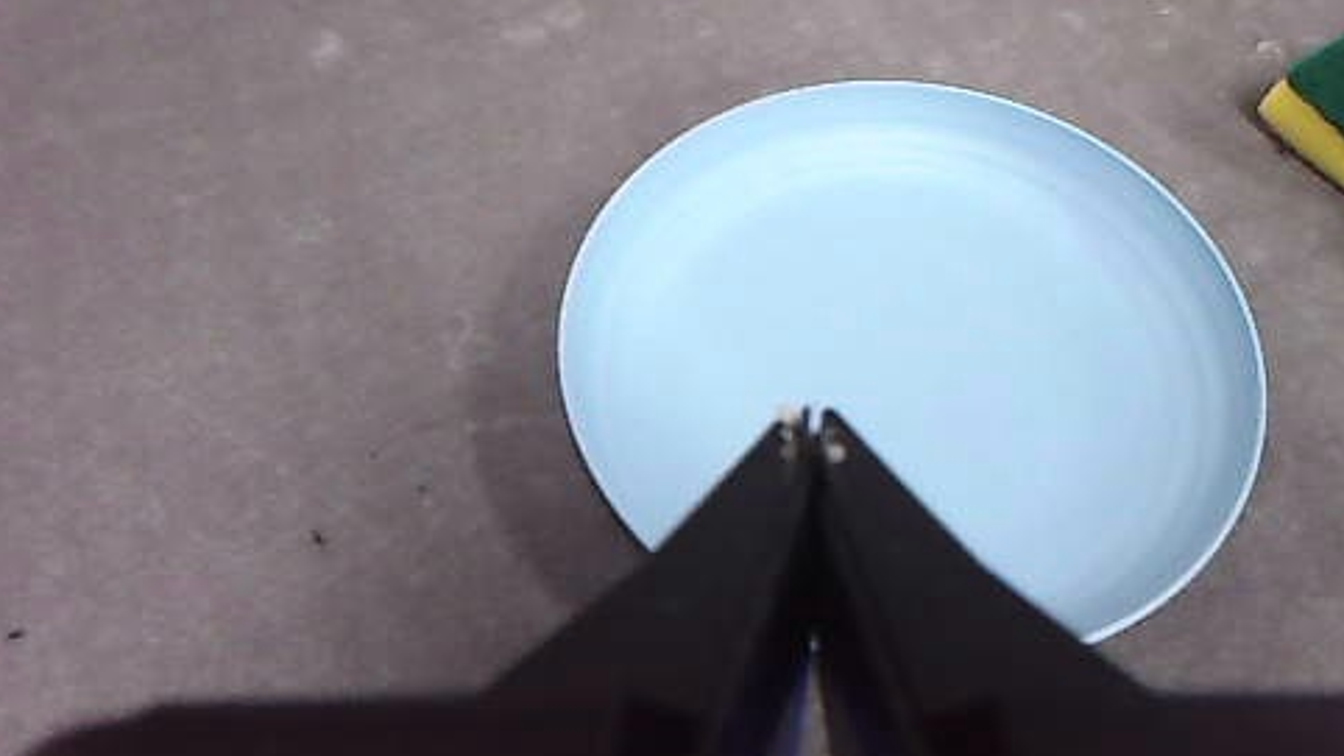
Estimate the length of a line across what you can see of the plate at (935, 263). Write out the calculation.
Physical span ≈ 20.3 cm
Opposite edges: (572, 267), (1262, 415)
Apparent span = sqrt((1262 - 572)^2 + (415 - 267)^2) = 706 px
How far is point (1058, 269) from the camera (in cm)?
40.8
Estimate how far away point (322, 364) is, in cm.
37.3
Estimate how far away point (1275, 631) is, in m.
0.338
